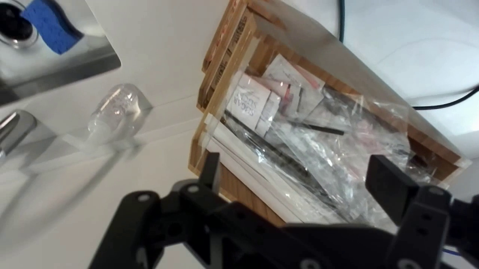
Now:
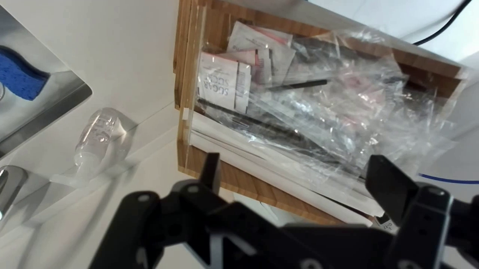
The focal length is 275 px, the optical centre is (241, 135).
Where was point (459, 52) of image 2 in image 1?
[466, 126]
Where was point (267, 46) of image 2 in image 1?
[300, 85]
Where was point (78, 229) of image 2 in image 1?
[72, 190]
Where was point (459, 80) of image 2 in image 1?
[457, 167]
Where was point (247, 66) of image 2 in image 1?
[278, 98]
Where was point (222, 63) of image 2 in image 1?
[256, 87]
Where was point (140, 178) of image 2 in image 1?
[144, 160]
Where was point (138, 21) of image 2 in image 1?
[183, 15]
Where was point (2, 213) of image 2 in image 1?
[5, 154]
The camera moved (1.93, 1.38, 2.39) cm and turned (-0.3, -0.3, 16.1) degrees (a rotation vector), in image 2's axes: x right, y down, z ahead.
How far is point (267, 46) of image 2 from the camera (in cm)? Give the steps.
Same point in image 1: (300, 85)
Lens distortion: small
With the camera's turn undone = (300, 85) rotated by (0.3, 0.3, -16.1) degrees = (285, 69)
Disparity in y = 69 - 46 = 23 px
Pixels from centre = 69 - 135 = -66 px
Depth = (focal length * move down - pixels from centre * move ahead) / disparity = (275 * 1.38 - (-66) * 2.39) / 23 = (379.5 - (-157.74)) / 23 = 537.24 / 23 = 23.4 cm
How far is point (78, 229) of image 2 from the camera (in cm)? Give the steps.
Same point in image 1: (72, 190)
Lens distortion: small
With the camera's turn undone = (72, 190) rotated by (0.3, 0.3, -16.1) degrees = (96, 233)
Disparity in x = 96 - 78 = 18 px
Pixels from centre = 96 - 241 = -145 px
Depth = (focal length * move right - pixels from centre * move ahead) / disparity = (275 * 1.93 - (-145) * 2.39) / 18 = (530.75 - (-346.55)) / 18 = 877.3 / 18 = 48.7 cm
